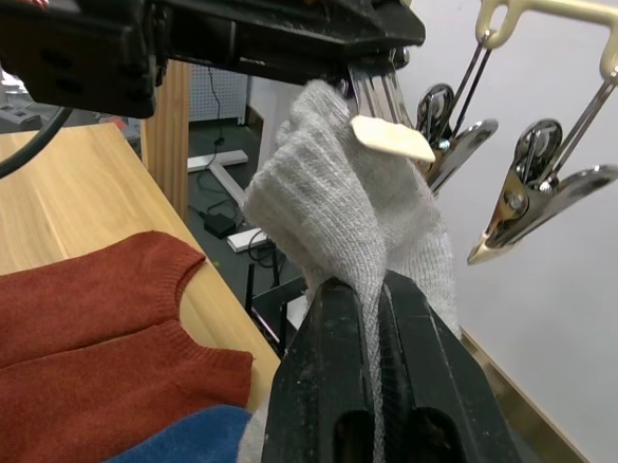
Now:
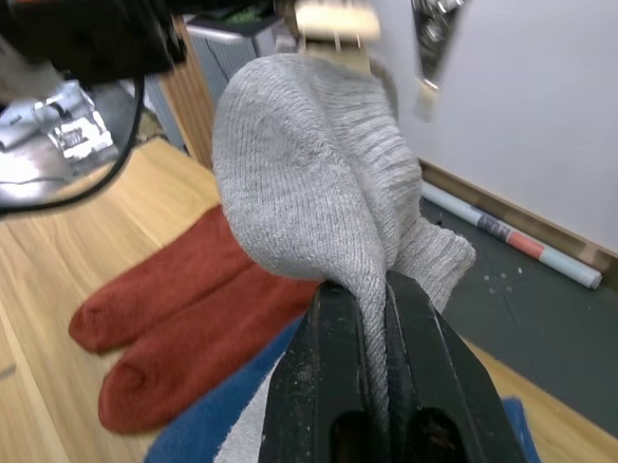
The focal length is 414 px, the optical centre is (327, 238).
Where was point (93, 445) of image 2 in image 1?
out of view
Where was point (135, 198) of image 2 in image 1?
[58, 184]
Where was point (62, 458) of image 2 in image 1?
out of view
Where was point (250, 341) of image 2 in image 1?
[129, 426]
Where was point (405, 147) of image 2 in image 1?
moved
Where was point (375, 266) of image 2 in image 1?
moved
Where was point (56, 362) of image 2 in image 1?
out of view
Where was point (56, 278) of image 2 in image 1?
out of view
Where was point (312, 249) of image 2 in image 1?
moved
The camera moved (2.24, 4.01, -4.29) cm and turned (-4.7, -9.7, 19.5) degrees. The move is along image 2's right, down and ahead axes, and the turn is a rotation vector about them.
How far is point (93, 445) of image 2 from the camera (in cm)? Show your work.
In image 1: out of view, so can't triangulate
Depth ≈ 27.5 cm
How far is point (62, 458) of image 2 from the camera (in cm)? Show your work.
In image 1: out of view, so can't triangulate
Depth ≈ 27.2 cm
